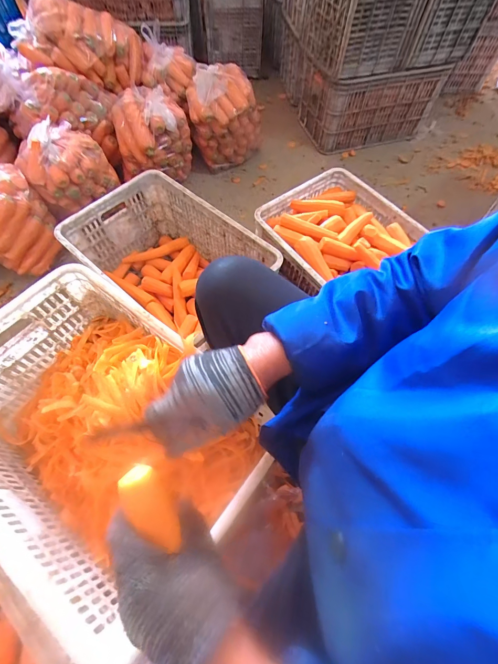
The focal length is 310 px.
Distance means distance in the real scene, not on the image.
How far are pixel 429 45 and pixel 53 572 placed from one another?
1.754m

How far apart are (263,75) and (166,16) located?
2.314 ft

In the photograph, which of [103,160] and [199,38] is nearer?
[103,160]

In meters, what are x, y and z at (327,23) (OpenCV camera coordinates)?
(0.329, -1.292, 1.298)

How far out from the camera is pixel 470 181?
1319 mm

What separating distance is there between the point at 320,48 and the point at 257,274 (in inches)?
54.97

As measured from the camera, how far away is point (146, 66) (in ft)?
4.272

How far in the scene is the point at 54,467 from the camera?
0.676 meters

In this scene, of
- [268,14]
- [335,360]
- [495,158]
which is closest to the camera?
[335,360]

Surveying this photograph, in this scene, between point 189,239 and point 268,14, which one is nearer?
point 189,239

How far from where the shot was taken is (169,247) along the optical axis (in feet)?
3.441

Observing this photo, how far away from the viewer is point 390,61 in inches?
44.43

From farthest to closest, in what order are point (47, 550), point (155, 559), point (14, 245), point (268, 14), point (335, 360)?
point (268, 14)
point (14, 245)
point (47, 550)
point (335, 360)
point (155, 559)

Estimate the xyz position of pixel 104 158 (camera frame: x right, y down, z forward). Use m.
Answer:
(-0.491, -0.587, 1.050)

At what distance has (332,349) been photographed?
0.330m

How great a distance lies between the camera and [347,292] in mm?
351

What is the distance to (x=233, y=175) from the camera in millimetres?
1358

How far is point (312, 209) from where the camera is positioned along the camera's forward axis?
33.69 inches

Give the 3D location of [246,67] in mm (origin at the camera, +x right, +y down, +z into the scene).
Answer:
(-15, -1699, 1988)

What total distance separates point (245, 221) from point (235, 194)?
158 millimetres

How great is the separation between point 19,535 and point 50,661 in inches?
6.81

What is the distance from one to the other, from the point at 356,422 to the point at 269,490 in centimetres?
54.8

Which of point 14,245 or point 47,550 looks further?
point 14,245
